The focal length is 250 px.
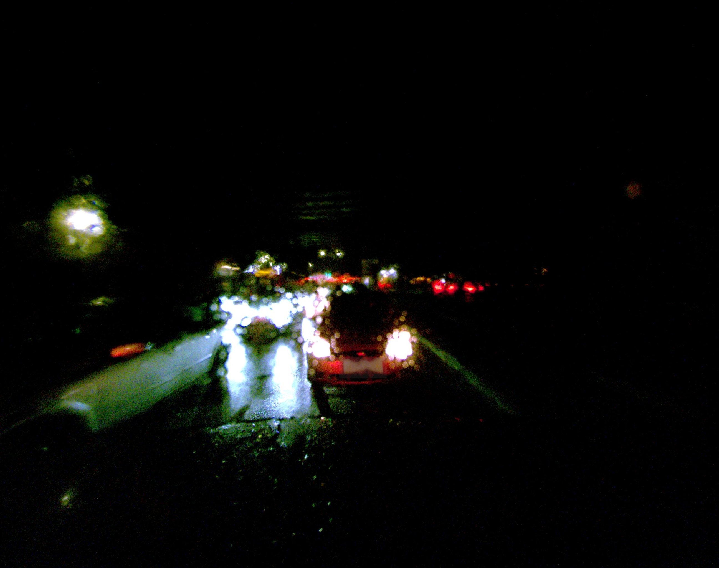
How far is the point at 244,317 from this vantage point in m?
8.25

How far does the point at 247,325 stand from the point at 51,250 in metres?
8.96

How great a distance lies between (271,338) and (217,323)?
3901 mm

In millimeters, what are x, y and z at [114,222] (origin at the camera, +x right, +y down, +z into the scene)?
(-12932, -3369, 13251)

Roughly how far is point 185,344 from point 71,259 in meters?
12.0

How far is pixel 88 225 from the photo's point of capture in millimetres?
11211

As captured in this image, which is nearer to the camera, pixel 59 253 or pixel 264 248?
pixel 59 253

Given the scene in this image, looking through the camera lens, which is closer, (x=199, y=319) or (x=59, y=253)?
(x=199, y=319)

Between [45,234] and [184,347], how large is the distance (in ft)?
38.5

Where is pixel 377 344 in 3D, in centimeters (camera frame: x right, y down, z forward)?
(24, 85, 373)

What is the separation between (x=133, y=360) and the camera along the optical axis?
247 cm

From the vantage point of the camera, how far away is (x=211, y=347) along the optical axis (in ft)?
13.3

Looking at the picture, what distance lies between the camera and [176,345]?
134 inches

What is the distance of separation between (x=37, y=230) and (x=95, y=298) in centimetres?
334

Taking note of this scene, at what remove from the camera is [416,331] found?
7975 millimetres

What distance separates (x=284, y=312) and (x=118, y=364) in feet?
20.1

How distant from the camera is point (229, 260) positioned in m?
23.7

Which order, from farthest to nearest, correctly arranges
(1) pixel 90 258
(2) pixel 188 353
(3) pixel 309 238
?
(3) pixel 309 238 > (1) pixel 90 258 > (2) pixel 188 353

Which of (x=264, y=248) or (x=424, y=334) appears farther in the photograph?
(x=264, y=248)

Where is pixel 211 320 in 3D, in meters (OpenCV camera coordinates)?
(-2.66, 0.60, 4.48)

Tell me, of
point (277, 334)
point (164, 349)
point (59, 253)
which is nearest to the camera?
point (164, 349)

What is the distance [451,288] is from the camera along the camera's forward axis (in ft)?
81.5

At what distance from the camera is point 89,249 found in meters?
11.2
